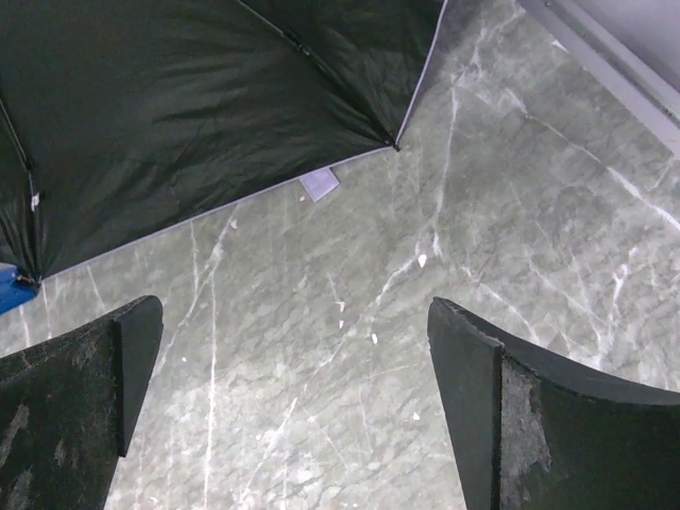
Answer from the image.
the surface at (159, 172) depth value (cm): 48.1
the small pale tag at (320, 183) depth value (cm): 44.4
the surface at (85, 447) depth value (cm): 9.7
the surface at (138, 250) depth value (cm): 49.9
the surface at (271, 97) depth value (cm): 44.8
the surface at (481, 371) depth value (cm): 10.5
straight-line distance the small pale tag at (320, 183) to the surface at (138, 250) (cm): 22.1
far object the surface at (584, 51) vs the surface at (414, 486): surface at (584, 51)
